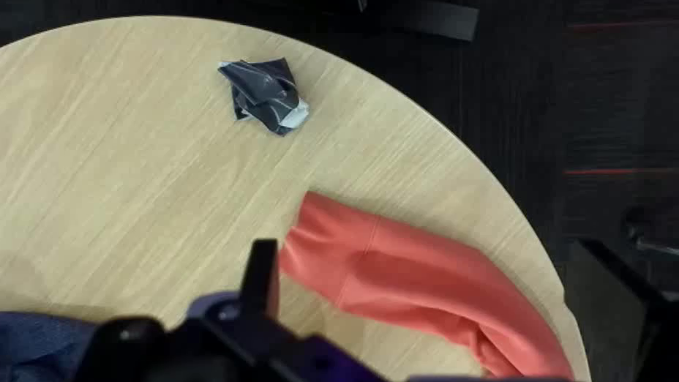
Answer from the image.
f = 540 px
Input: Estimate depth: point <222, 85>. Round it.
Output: 55 centimetres.
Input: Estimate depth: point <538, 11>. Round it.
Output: 124 centimetres.
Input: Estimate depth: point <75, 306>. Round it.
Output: 58 centimetres.
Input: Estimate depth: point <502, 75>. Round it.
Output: 126 centimetres.
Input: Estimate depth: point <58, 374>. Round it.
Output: 56 centimetres.
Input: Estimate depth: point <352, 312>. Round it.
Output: 55 centimetres.
